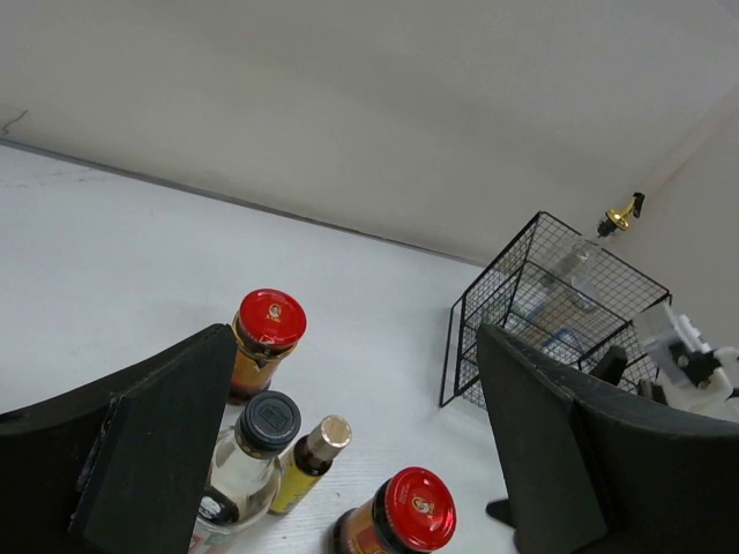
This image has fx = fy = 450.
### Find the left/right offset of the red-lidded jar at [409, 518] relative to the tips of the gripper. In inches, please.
Best guess: 1.4 in right.

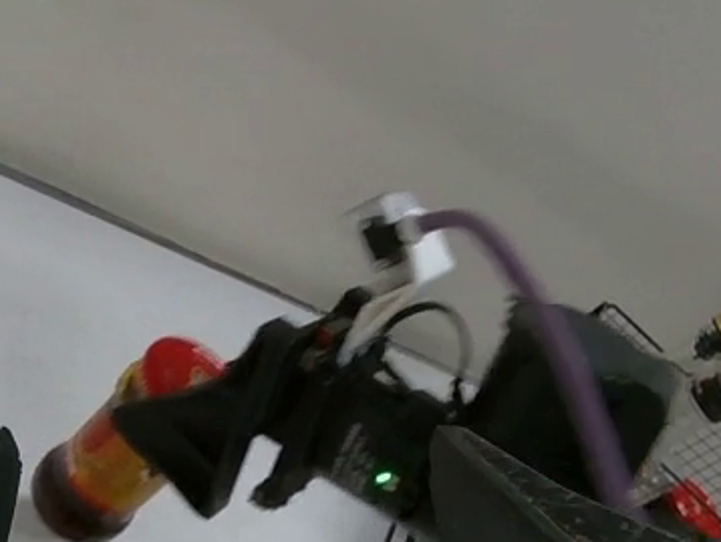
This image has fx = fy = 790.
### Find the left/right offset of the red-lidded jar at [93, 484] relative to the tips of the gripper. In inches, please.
Best guess: 3.2 in left.

